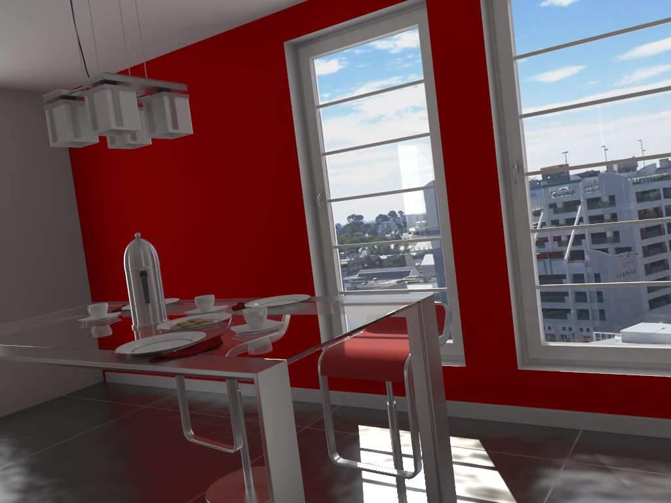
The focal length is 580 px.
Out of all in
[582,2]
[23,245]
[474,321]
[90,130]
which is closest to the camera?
[90,130]

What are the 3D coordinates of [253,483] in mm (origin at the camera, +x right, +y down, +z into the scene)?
(-398, 1124, 2811)

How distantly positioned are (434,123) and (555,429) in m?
1.81

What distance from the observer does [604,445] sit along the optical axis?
110 inches

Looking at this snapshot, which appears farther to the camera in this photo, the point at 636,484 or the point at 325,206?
the point at 325,206

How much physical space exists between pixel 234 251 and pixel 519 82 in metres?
2.23

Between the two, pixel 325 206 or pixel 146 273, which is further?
pixel 325 206

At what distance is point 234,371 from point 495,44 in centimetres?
268

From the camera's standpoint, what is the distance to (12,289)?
184 inches

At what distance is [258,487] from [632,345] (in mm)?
1997

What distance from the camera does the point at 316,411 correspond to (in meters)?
3.79

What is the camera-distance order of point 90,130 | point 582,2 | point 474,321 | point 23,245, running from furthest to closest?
point 23,245 > point 474,321 > point 582,2 > point 90,130

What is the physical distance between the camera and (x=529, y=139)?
311cm

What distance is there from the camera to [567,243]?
3.07 metres

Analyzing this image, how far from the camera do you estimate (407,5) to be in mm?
3345

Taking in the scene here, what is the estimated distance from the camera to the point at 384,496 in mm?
2551

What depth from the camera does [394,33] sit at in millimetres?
3458

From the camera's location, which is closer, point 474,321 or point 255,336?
point 255,336

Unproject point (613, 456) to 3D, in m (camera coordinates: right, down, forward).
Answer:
(1.28, 0.95, 2.68)

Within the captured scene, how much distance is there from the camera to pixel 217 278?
4348 millimetres

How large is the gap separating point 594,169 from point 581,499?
1576 mm

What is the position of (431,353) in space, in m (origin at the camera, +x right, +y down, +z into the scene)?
(0.28, 0.30, 1.69)

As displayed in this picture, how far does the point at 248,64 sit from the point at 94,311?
96.2 inches
